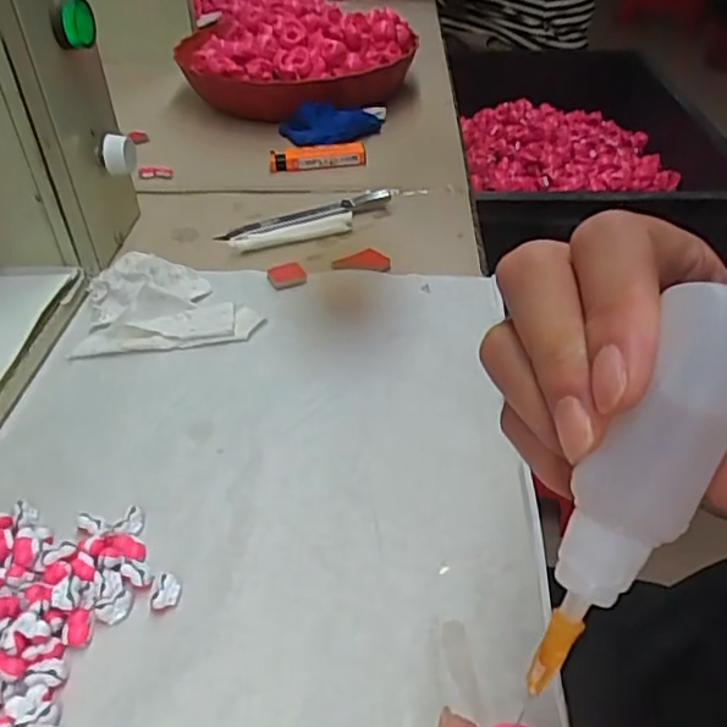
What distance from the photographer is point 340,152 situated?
588 mm

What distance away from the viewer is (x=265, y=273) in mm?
457

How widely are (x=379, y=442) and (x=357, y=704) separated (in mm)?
120

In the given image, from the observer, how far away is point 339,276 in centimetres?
45.2

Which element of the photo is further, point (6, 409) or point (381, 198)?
point (381, 198)

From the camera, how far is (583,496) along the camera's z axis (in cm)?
14.2

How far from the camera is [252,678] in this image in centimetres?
25.5

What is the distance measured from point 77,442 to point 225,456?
0.252 feet

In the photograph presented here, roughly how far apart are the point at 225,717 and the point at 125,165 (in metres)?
0.346

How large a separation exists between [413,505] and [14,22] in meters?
0.314

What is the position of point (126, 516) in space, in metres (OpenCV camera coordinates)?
(-0.102, 0.066, 0.307)

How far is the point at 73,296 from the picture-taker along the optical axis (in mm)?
425

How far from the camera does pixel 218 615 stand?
274 mm

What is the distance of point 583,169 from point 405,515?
668 millimetres

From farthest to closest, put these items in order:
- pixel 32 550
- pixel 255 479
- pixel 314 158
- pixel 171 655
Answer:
1. pixel 314 158
2. pixel 255 479
3. pixel 32 550
4. pixel 171 655

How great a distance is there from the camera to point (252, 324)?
0.418 m

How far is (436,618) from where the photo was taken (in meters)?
0.269

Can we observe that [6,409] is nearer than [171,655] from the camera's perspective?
No

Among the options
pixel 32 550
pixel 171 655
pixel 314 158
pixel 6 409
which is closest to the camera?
pixel 171 655

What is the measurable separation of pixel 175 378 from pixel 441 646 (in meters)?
0.204

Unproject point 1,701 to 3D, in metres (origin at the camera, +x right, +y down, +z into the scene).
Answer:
(-0.126, 0.118, 0.249)

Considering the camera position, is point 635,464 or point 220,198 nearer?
point 635,464

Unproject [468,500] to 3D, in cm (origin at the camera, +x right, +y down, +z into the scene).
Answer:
(4.6, 6.0, 30.5)
